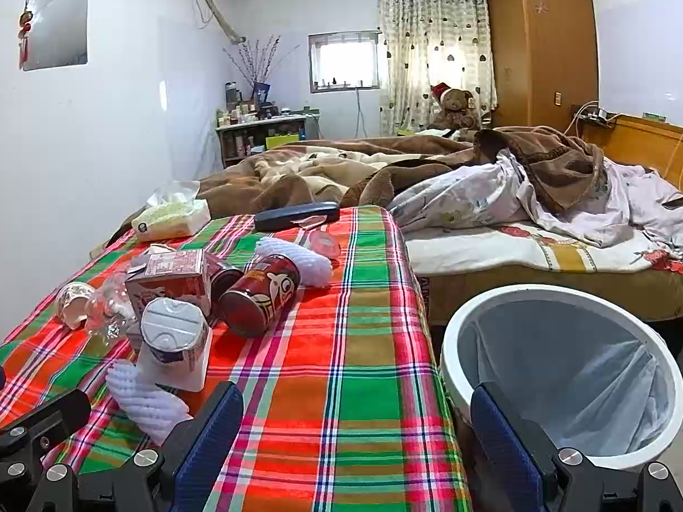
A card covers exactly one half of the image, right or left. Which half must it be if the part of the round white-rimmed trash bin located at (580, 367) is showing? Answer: left
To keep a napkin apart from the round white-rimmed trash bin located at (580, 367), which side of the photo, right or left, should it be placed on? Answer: left
